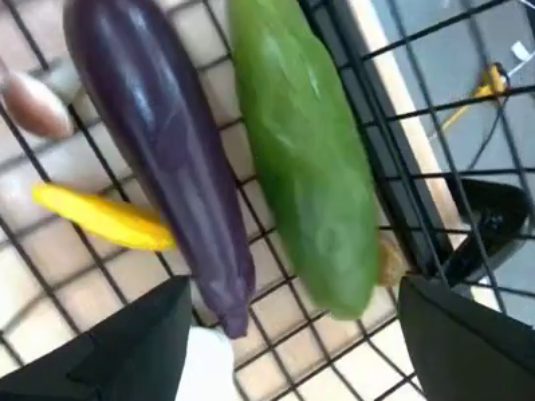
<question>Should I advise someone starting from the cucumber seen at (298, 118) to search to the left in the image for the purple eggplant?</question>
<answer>yes</answer>
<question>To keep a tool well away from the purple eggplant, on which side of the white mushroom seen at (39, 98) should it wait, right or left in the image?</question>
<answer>left</answer>
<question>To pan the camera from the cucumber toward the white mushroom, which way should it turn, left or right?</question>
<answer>left</answer>
